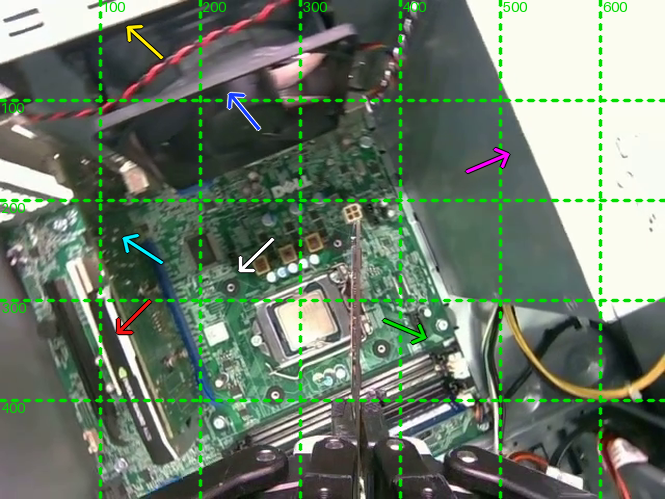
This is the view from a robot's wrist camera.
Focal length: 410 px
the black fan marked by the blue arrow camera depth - 15.4 cm
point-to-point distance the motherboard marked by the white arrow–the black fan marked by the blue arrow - 13.7 cm
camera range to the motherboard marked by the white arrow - 26.9 cm
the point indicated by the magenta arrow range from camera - 15.0 cm
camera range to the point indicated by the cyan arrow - 22.7 cm
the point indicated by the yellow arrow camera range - 12.4 cm
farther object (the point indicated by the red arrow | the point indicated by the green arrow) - the point indicated by the green arrow
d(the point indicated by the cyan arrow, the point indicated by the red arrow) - 5.8 cm
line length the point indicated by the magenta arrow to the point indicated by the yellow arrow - 13.3 cm
